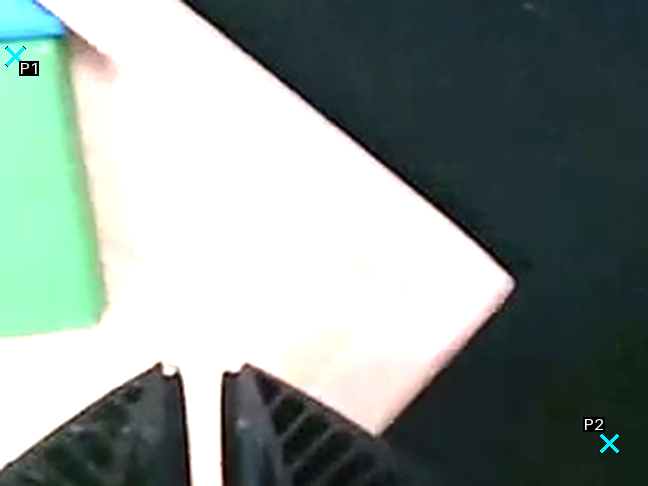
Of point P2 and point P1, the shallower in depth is point P1.
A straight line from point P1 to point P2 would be 0.097 meters long.
